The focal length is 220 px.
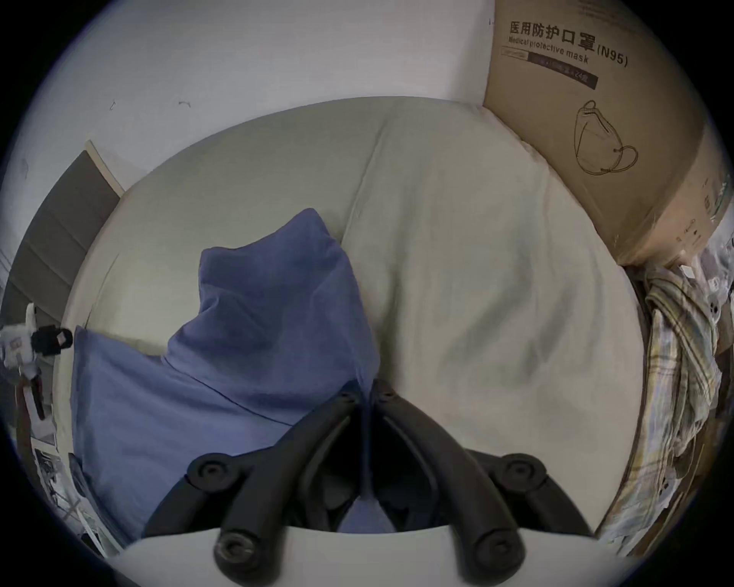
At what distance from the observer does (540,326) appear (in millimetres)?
137

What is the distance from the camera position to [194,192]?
10.57 inches

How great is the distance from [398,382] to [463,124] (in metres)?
0.473

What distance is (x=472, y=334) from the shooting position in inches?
5.50

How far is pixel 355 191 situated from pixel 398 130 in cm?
19.4

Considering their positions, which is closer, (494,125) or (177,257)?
(177,257)

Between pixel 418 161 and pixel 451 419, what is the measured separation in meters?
0.279

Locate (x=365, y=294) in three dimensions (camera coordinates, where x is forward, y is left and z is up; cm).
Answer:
(15.9, 0.1, 0.0)

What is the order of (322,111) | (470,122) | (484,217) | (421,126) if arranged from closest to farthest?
1. (484,217)
2. (421,126)
3. (470,122)
4. (322,111)

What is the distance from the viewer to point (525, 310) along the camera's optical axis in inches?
5.69

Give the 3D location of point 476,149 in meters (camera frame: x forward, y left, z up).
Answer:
(0.261, -0.170, 0.223)

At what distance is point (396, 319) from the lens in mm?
148

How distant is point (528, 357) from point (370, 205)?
0.633ft

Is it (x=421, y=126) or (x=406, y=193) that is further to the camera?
(x=421, y=126)

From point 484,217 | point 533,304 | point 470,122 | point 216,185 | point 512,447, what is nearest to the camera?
point 512,447

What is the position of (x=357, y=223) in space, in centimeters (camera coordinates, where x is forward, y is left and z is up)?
(19.2, 0.9, 6.4)

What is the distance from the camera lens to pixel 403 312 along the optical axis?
0.150m

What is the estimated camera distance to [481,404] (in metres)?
0.118

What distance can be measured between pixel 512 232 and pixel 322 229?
0.183 meters

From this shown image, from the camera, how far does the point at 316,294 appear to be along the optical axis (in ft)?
0.554

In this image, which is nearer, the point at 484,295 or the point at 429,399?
the point at 429,399

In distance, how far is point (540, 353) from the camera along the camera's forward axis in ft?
0.420

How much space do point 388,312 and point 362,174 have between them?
0.172 metres
